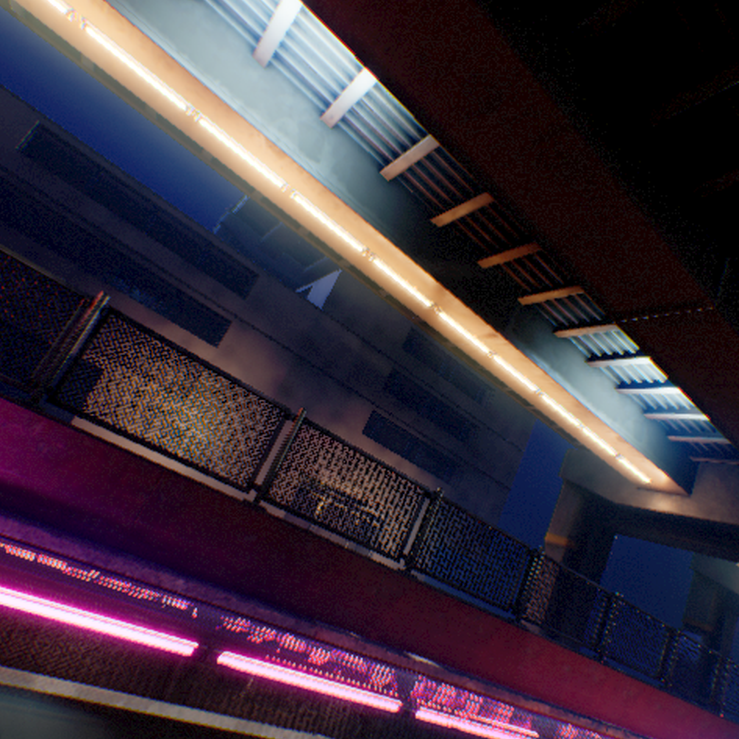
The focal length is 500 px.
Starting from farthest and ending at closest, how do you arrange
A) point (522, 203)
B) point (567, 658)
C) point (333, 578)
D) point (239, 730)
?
point (522, 203)
point (567, 658)
point (333, 578)
point (239, 730)

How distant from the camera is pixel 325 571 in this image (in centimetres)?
588

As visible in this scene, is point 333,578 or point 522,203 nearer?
point 333,578

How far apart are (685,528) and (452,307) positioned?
14316mm

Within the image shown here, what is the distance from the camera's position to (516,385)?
1653 centimetres

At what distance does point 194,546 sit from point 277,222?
47.2m

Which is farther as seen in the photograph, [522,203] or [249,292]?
[249,292]

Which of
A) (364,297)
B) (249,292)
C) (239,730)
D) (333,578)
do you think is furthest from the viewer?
(364,297)

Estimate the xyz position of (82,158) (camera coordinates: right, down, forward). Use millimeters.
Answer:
(-13298, -9747, 24084)

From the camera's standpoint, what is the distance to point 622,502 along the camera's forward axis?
2051 centimetres

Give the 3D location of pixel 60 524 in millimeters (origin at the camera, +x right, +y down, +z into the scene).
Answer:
(-2820, 1420, 4591)

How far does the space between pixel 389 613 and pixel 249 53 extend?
1099 cm

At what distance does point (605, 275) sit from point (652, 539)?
16.5m

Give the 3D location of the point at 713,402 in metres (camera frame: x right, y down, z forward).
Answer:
(8.63, 0.83, 12.26)

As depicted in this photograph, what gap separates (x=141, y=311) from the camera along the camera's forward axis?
24.2m

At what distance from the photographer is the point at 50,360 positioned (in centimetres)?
516

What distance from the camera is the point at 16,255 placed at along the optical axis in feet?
16.7

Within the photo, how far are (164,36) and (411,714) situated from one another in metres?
11.9

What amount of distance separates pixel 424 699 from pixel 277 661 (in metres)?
1.88

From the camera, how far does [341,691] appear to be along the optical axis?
469 centimetres

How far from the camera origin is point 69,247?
23844mm

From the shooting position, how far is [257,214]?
165ft

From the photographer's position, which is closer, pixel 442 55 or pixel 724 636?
pixel 442 55
